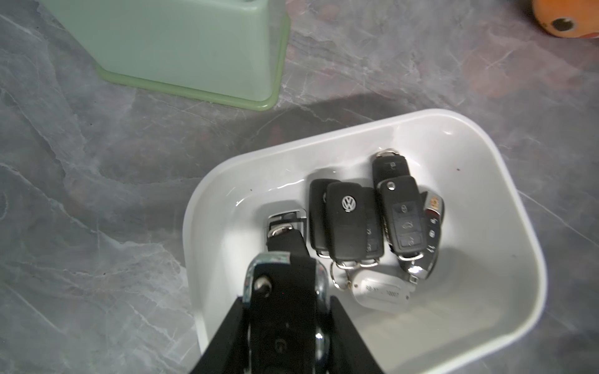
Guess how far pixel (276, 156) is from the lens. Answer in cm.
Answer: 15.5 cm from the camera.
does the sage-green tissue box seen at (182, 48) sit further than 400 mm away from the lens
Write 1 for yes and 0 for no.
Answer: 0
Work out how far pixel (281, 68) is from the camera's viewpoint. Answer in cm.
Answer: I'd estimate 23.8 cm.
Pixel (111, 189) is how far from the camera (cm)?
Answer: Its depth is about 20.1 cm.
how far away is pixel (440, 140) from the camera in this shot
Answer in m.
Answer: It's about 0.183 m away.
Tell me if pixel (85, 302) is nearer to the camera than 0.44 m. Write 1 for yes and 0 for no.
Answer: 1
